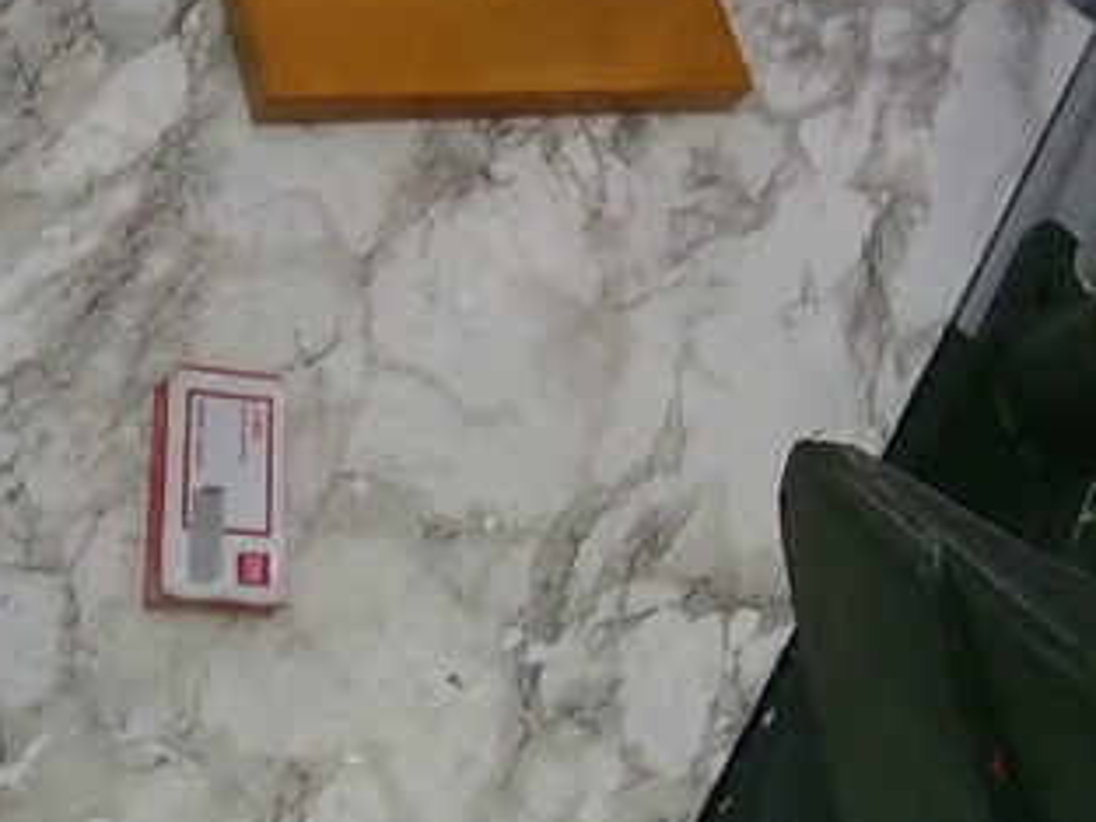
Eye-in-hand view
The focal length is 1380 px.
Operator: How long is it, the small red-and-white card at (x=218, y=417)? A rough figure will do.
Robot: about 71 millimeters
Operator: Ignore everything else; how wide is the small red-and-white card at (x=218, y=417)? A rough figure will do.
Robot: about 38 millimeters
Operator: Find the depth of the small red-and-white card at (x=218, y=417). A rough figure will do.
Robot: about 407 millimeters
